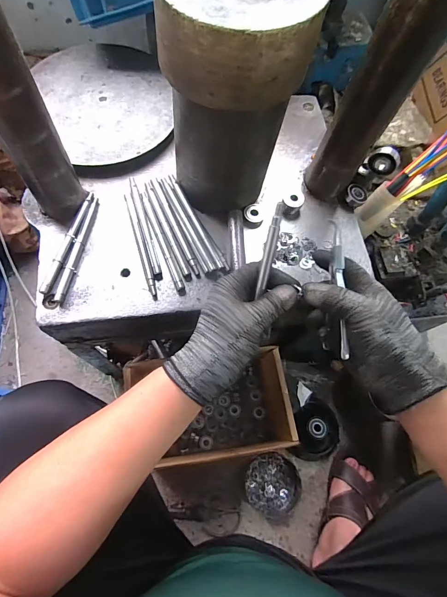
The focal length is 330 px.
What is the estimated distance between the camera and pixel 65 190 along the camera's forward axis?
427mm

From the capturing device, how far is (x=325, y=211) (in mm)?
515

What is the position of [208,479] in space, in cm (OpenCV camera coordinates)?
(-3.9, 42.6, 77.2)

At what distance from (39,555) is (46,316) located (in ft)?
0.827

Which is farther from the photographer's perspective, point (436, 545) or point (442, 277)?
point (442, 277)

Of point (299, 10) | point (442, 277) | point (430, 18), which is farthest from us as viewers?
point (442, 277)

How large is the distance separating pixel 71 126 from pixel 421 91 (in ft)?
2.880

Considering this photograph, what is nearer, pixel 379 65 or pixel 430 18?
pixel 430 18

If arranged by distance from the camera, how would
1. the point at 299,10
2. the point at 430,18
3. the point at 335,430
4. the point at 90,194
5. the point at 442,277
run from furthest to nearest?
1. the point at 335,430
2. the point at 442,277
3. the point at 90,194
4. the point at 430,18
5. the point at 299,10

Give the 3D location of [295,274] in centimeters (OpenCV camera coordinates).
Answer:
(9.8, -3.3, 46.6)

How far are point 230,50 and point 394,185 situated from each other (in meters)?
0.377

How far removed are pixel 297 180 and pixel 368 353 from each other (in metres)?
0.321

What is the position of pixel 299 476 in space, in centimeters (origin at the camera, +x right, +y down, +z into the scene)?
(17.4, 41.4, 78.2)

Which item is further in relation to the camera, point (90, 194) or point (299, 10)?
point (90, 194)

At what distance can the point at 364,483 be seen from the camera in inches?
29.63

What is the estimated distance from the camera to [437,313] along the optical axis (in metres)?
0.680

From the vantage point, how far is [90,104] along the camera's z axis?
1.699 ft

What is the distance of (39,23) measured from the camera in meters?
0.754

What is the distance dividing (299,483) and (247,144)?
2.396 feet

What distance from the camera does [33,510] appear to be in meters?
0.257

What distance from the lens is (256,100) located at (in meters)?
0.298

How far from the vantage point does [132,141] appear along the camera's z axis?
497 millimetres

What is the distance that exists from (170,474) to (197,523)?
0.382ft
